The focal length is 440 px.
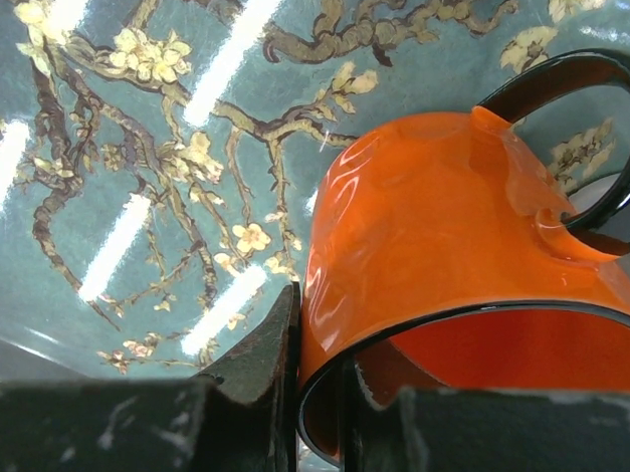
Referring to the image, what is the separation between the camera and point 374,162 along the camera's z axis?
12.5 cm

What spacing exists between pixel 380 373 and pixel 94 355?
8.18 inches

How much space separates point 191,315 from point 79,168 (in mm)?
83

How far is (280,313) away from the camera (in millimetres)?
115

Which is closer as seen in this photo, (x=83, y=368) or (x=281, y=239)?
(x=281, y=239)

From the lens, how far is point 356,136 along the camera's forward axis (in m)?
0.157

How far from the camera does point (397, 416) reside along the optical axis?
37 millimetres

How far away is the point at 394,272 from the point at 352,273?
0.039 feet

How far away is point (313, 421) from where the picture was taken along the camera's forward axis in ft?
0.349

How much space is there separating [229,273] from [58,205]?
2.96 inches

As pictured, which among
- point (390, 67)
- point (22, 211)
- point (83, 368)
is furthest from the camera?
point (83, 368)

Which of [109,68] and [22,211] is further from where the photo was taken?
[22,211]

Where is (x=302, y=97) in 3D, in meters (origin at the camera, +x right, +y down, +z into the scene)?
(-0.004, -0.048, 0.151)

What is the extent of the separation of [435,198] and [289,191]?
7.9 cm

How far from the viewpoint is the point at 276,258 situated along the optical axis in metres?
0.191

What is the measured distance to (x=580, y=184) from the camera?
0.534ft

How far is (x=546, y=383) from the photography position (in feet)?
0.418

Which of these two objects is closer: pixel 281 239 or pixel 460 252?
pixel 460 252

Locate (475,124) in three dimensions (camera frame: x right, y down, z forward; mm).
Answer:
(47, -33, 124)

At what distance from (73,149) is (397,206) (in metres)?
0.130

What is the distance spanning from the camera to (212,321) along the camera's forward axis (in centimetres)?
21.5

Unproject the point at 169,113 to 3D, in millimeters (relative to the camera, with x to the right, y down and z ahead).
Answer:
(-52, -44, 157)

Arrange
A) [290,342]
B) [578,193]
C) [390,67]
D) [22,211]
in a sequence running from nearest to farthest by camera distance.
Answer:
[290,342] → [390,67] → [578,193] → [22,211]
